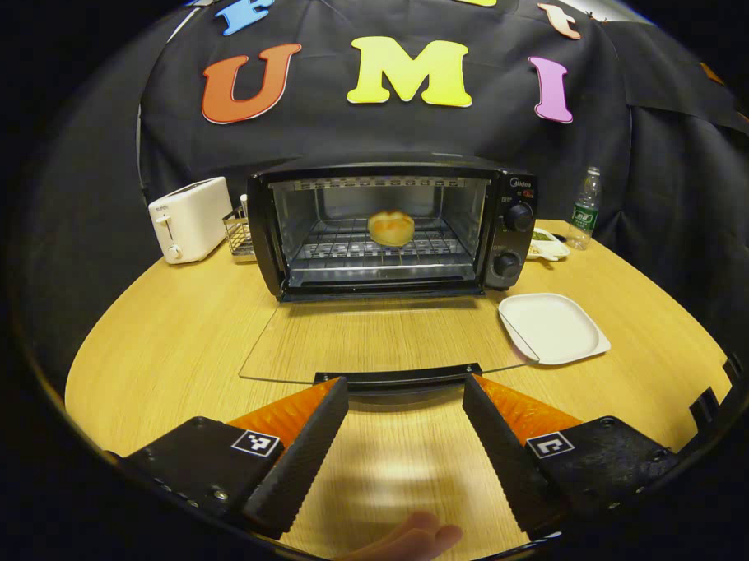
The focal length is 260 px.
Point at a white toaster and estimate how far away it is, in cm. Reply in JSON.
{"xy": [186, 245], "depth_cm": 36.2}
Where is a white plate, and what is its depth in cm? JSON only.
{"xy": [555, 333], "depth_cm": 28.0}
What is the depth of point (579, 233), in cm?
48.2
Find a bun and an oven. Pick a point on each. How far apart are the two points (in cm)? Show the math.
Bun: pixel (391, 224), depth ~ 34.7 cm
Oven: pixel (464, 196), depth ~ 34.4 cm
Difference in the image plane ~ 11.0 cm
Depth difference = 34.7 - 34.4 = 0.3 cm
Total distance = sqrt(difference in the image plane**2 + depth difference**2) = sqrt(11.0**2 + 0.3**2) = 11.0 cm
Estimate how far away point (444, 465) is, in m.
0.15
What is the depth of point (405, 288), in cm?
32.5
